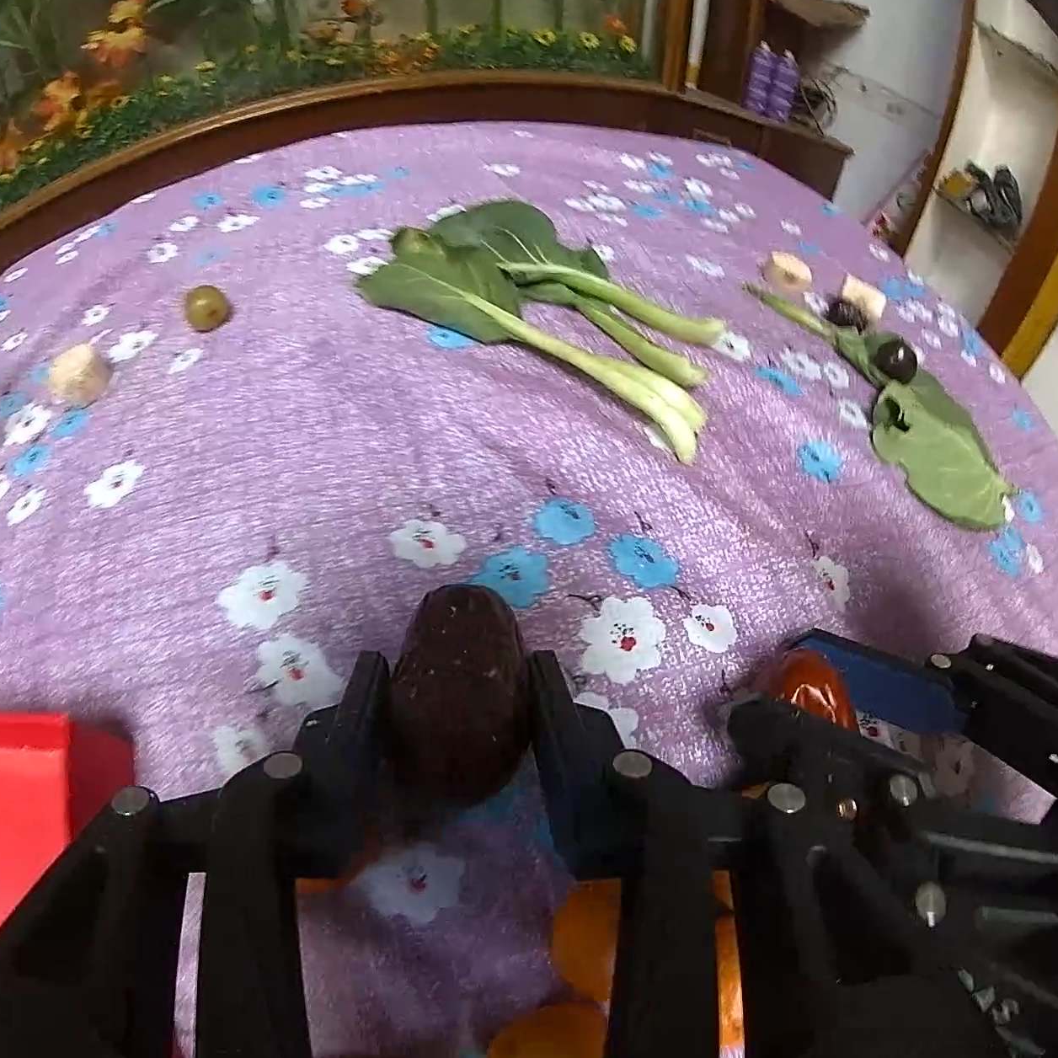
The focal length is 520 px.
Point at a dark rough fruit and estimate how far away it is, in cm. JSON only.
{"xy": [456, 713], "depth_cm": 9.7}
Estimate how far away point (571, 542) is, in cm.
15.2
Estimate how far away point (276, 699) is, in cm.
13.0
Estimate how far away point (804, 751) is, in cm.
8.6
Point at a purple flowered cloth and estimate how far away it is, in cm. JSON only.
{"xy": [180, 561], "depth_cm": 15.3}
